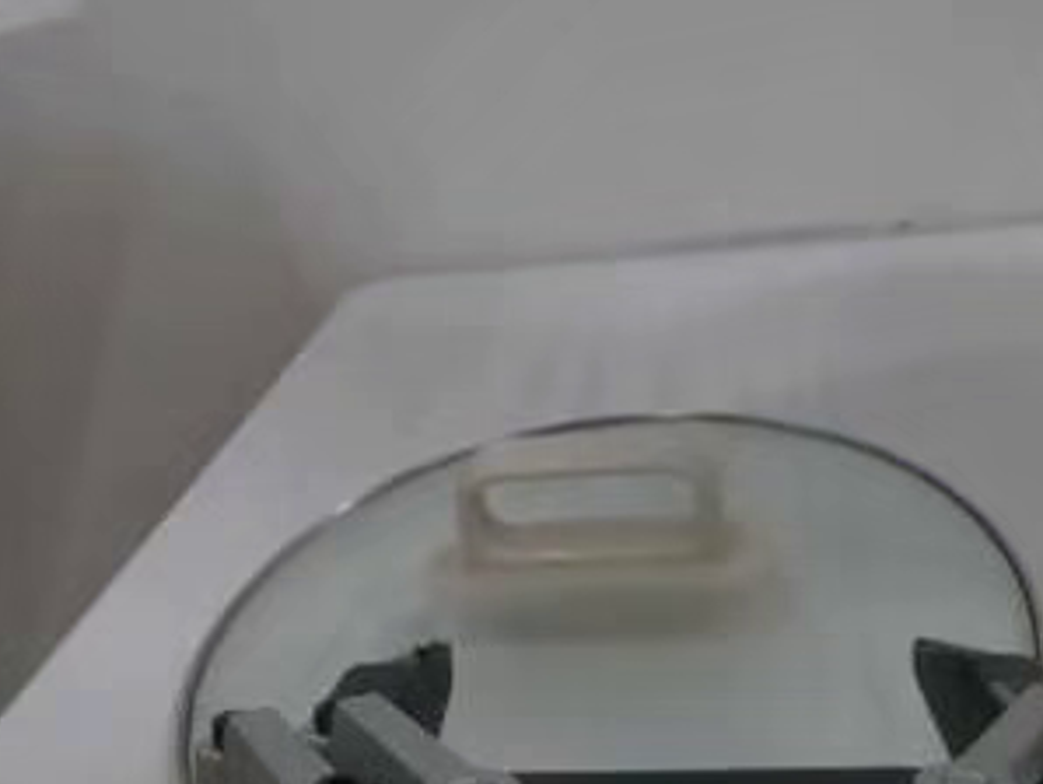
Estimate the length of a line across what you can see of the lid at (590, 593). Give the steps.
True size: about 28.9 cm
Opposite edges: (243, 593), (1030, 593)
Size in the image = 1030 - 243 = 787 px
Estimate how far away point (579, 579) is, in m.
0.39
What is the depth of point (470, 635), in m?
0.40
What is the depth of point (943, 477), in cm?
46.1
